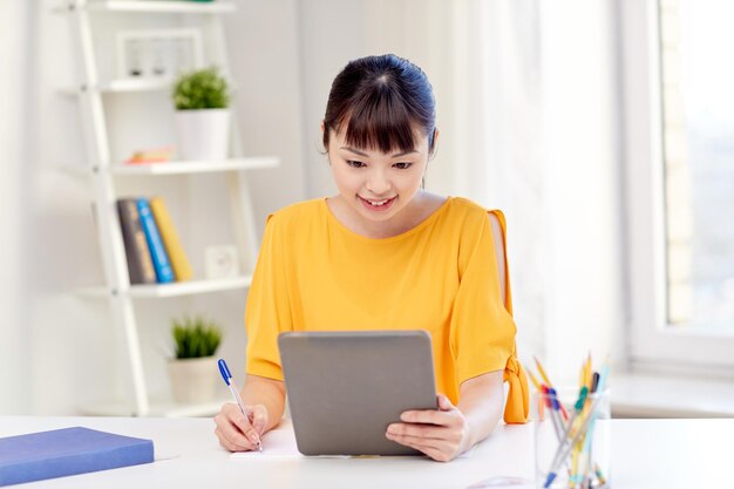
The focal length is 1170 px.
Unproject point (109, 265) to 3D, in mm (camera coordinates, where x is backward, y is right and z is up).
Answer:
(-3326, -732, -60)

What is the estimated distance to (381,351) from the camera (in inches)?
65.0

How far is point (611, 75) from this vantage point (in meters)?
3.51

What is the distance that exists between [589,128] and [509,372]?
4.95ft

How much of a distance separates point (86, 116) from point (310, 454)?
1.86m

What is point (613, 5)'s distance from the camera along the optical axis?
3492 millimetres

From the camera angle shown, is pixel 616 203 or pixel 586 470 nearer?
pixel 586 470

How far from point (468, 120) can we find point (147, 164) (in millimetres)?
921

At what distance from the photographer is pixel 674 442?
5.97 ft

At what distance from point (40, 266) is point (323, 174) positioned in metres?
0.98

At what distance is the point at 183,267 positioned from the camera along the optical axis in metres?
3.46

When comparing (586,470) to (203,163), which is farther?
(203,163)

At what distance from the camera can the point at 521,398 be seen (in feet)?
6.81

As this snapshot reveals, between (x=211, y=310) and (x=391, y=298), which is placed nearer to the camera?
(x=391, y=298)

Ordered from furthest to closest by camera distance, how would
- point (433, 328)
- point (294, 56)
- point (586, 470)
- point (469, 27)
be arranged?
point (294, 56) > point (469, 27) > point (433, 328) > point (586, 470)

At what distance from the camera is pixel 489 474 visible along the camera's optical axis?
165 centimetres

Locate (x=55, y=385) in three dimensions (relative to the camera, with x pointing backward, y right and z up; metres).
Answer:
(-3.44, -0.91, -0.41)

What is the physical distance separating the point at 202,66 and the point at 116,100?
283mm

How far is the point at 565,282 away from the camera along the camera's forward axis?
3.38 meters

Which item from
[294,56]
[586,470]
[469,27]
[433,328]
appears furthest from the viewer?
[294,56]

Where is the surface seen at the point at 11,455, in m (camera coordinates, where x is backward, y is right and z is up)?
(-1.75, -0.53, -0.32)

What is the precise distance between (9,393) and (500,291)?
1.79m

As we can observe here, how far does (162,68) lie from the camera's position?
3557 millimetres
